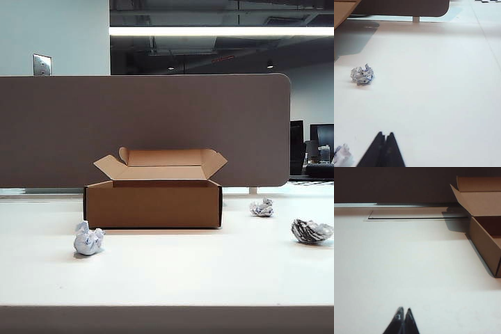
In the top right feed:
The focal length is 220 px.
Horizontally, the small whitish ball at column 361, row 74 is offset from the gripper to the left.
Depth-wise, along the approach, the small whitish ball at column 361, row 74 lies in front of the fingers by 27 centimeters.
